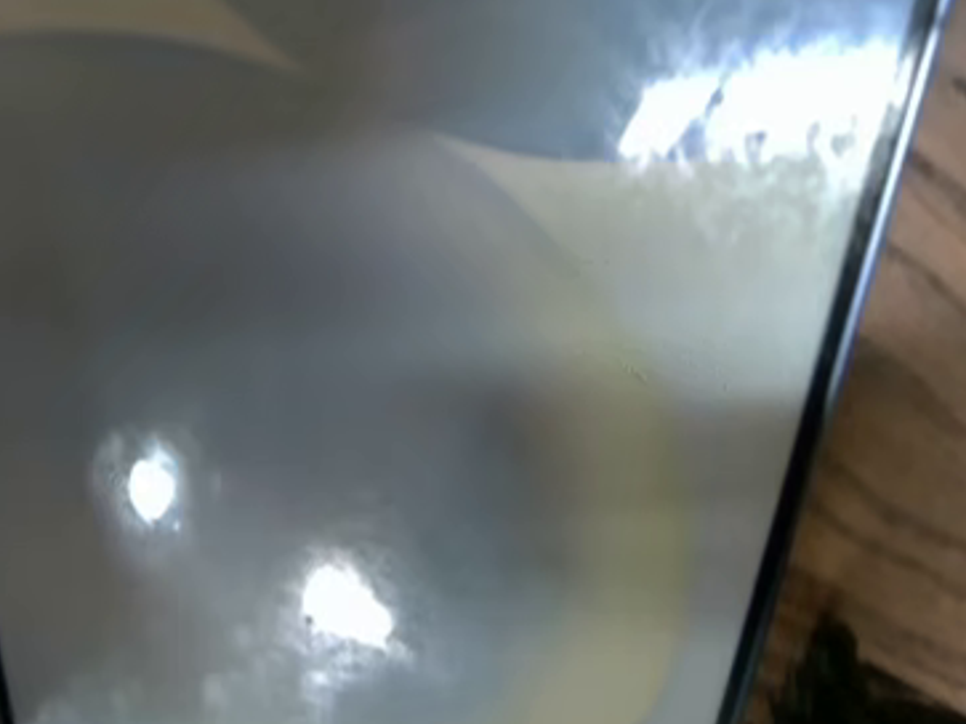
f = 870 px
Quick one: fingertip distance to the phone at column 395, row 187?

5.5 centimetres

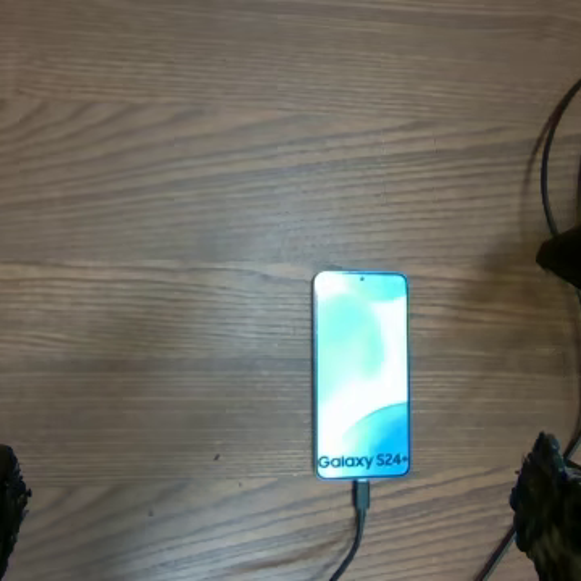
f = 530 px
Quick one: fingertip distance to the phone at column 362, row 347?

31.5 centimetres

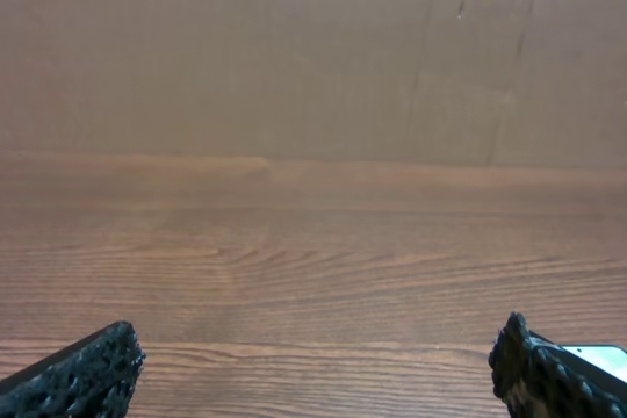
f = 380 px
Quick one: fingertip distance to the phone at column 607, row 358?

30.2 centimetres

